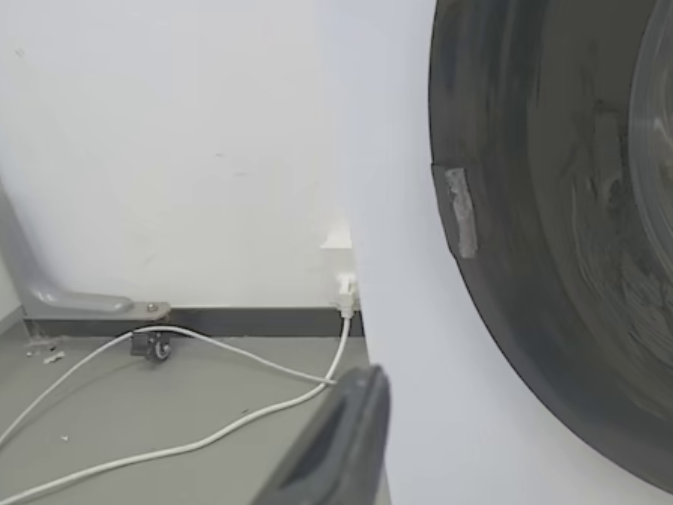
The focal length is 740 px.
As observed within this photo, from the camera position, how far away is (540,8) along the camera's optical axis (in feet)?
1.087

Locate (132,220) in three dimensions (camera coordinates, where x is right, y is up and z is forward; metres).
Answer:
(-0.285, 0.043, 1.206)

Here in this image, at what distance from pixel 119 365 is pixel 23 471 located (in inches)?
9.63

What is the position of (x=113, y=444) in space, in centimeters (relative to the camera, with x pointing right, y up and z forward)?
(-28.5, -25.3, 105.4)

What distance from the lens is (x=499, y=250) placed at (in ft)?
1.229

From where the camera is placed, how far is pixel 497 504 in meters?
0.487

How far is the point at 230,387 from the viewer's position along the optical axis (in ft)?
3.726

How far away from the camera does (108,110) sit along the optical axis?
44.19 inches

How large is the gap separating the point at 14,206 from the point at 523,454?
982 millimetres

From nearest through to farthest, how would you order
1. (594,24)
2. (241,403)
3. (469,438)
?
(594,24) < (469,438) < (241,403)

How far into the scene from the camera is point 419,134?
0.388m

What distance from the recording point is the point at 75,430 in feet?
3.624

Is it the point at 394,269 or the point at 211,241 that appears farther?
the point at 211,241

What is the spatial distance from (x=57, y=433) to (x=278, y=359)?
302mm

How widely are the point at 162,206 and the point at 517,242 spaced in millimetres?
873

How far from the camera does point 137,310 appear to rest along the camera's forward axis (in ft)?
4.121

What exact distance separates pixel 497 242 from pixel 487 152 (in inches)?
1.82

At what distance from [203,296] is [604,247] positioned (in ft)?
3.061

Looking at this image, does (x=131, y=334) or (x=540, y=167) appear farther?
(x=131, y=334)

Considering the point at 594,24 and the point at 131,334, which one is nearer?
the point at 594,24

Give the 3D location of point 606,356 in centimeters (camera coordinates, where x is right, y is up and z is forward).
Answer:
(14.6, -5.7, 38.9)

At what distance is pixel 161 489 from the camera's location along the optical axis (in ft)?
3.129

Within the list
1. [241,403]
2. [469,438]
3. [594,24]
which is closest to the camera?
[594,24]
